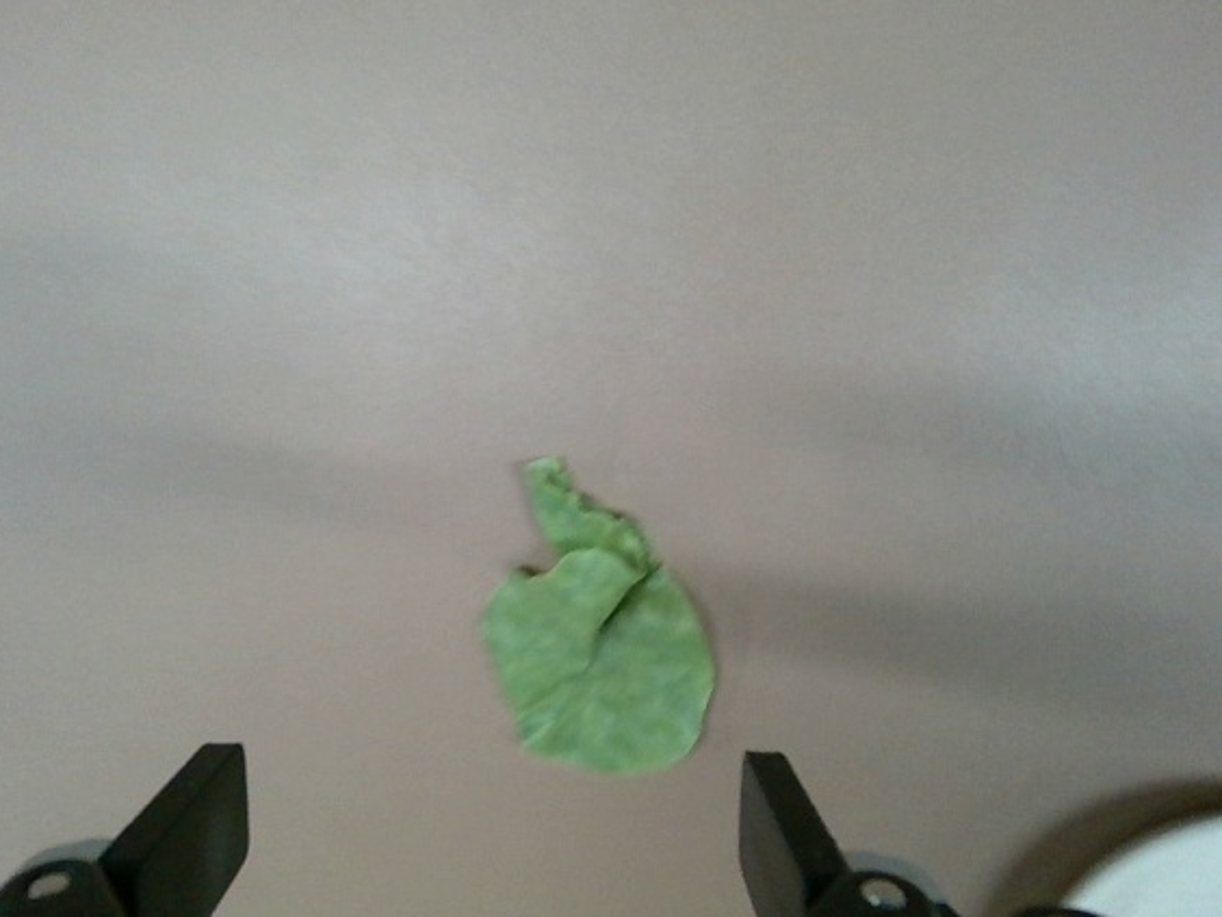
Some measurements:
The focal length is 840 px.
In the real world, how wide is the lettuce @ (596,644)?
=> 102 mm
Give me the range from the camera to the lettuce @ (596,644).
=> 387 mm
